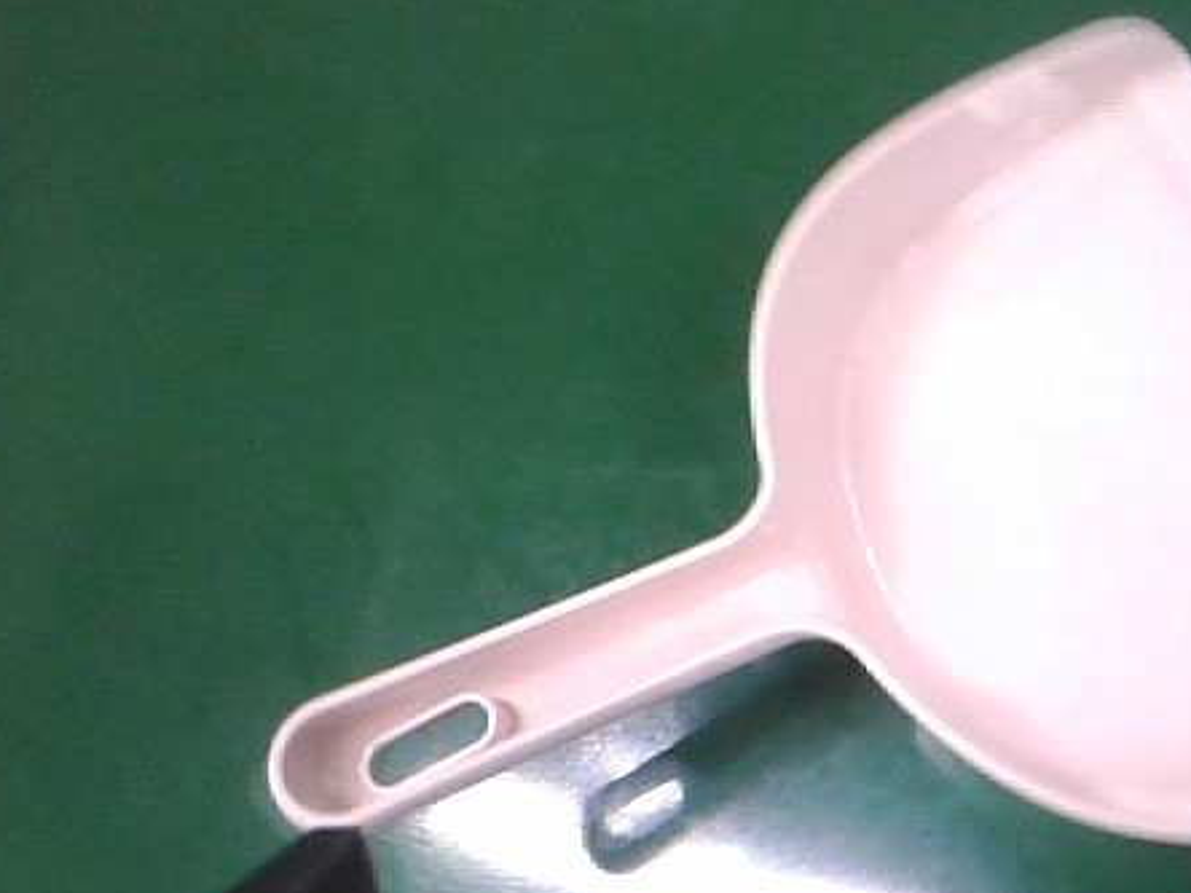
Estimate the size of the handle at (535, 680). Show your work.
Physical size ≈ 12.3 cm
Edges: (275, 791), (803, 566)
Apparent size = √((803 - 275)² + (791 - 566)²) = 574 px
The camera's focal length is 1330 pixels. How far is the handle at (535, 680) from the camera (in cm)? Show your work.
Depth = focal length × physical size / apparent size = 1330 × 12.3 / 574 = 28.5 cm
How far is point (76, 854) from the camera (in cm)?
39.9
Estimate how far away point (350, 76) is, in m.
0.456
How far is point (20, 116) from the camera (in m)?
0.483
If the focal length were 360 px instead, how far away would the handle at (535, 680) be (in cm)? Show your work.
Depth = focal length × physical size / apparent size = 360 × 12.3 / 574 = 7.7 cm
